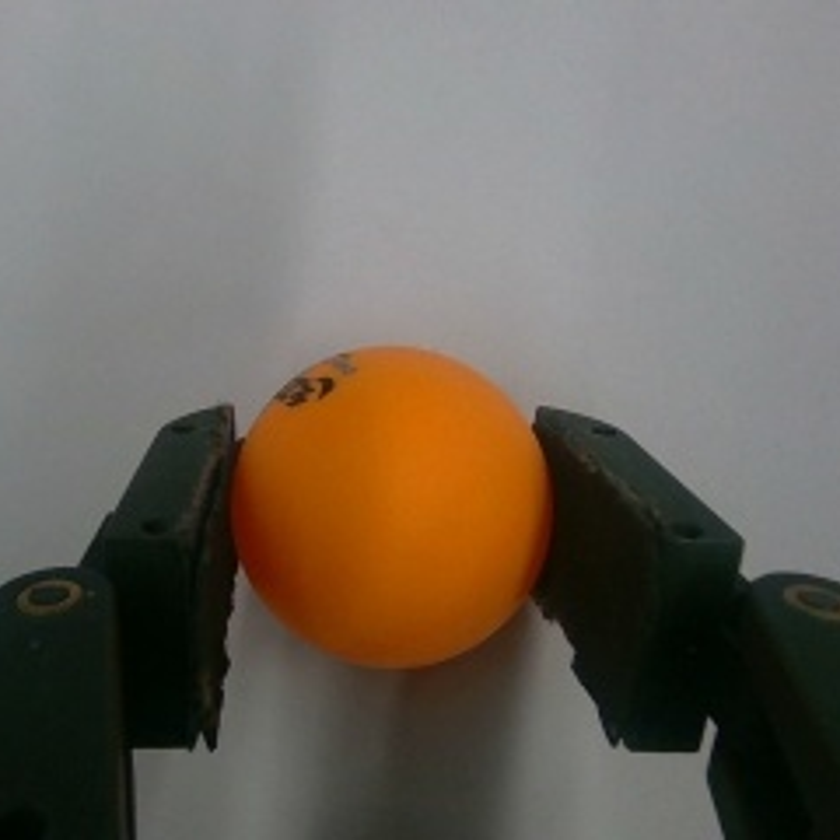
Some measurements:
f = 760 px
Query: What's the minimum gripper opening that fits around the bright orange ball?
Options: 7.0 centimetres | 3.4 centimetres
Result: 3.4 centimetres
